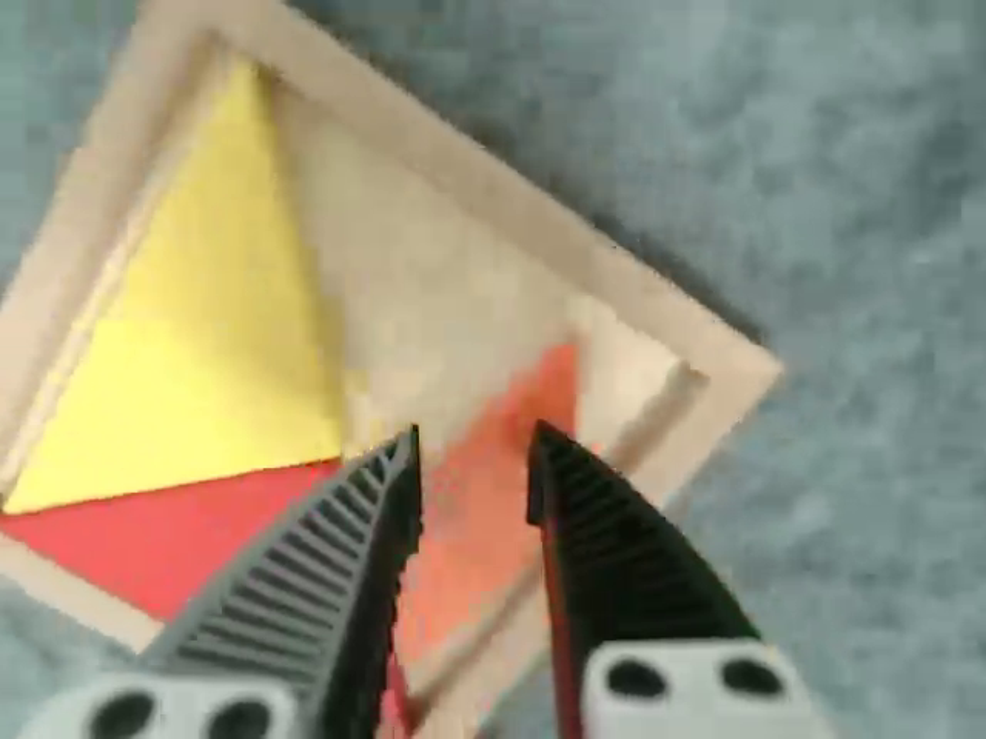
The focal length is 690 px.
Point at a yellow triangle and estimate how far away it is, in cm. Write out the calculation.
Location: (207, 377)
Opposite edges: (121, 285), (341, 396)
Span in pixels = sqrt((341 - 121)^2 + (396 - 285)^2) = 246 px
Physical span ≈ 4.3 cm
Distance = focal length * physical span / span in pixels = 690 * 4.3 / 246 = 12.1 cm
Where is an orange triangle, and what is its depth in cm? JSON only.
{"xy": [478, 545], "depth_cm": 13.9}
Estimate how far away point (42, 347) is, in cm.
12.7
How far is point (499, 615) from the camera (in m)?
0.142
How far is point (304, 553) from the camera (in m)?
0.095
